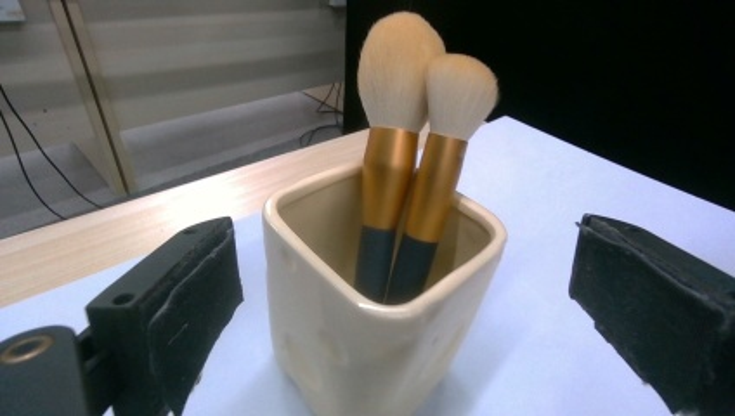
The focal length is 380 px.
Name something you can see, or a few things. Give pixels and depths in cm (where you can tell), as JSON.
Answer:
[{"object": "holder", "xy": [382, 304]}, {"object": "shorter brush", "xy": [442, 165], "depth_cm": 15.8}, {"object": "taller brush", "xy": [390, 146], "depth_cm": 16.5}]

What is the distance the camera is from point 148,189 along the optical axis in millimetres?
1329

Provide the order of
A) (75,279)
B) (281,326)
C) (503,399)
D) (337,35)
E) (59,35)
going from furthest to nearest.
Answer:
1. (337,35)
2. (59,35)
3. (75,279)
4. (503,399)
5. (281,326)

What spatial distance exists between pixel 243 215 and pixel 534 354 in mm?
253

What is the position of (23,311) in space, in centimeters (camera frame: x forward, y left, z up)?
(21.7, 20.0, -6.0)

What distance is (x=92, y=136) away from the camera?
1.138 metres

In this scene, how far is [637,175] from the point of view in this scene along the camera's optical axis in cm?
45.0

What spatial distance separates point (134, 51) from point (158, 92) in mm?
140

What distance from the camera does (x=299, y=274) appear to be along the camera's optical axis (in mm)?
137

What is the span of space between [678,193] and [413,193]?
42.5cm

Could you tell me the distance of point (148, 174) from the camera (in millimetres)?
1391

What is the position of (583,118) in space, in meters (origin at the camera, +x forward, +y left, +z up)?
(0.841, -0.484, 0.202)

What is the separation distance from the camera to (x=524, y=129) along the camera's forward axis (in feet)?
1.719

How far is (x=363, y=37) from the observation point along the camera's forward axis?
1.281 metres

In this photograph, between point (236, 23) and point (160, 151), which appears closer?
point (236, 23)

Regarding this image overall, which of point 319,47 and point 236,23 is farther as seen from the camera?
point 319,47

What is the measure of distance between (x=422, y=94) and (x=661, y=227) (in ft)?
1.133

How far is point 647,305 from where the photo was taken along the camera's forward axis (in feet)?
0.238
